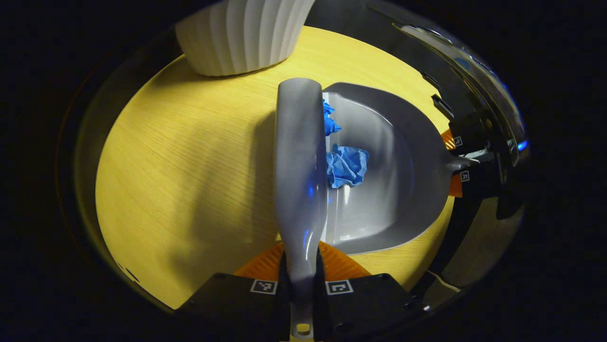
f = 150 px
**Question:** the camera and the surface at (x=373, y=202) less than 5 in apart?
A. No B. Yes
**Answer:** A

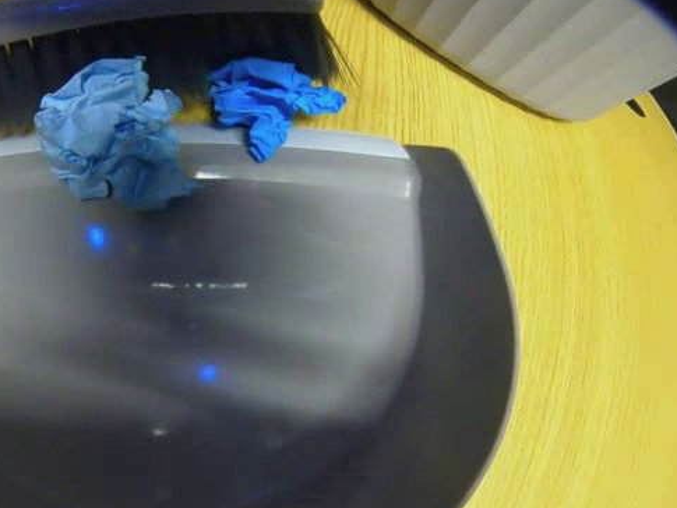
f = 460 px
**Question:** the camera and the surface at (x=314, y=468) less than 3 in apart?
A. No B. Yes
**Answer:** A

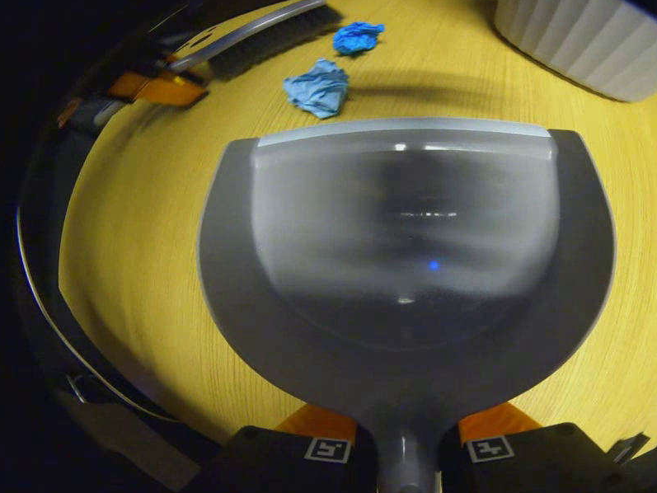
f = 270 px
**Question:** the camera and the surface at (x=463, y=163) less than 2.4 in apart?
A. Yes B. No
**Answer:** B

